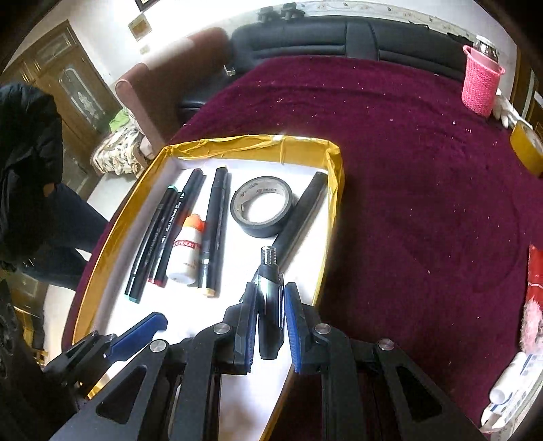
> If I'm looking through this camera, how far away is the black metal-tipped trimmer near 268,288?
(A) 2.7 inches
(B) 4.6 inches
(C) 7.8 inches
B
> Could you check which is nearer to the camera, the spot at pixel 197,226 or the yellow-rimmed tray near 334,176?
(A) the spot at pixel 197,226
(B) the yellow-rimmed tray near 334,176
B
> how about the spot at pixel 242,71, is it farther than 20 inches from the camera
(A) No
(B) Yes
B
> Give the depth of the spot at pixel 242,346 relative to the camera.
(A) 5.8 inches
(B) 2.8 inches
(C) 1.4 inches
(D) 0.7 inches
B
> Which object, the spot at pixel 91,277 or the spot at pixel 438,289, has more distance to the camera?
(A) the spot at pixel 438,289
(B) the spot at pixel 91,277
B
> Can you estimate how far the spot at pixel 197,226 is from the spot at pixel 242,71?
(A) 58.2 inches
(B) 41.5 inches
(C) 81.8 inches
A
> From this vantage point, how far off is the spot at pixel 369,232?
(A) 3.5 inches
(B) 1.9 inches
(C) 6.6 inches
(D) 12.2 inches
C
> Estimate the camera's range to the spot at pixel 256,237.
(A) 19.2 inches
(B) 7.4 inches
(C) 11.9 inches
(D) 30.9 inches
B
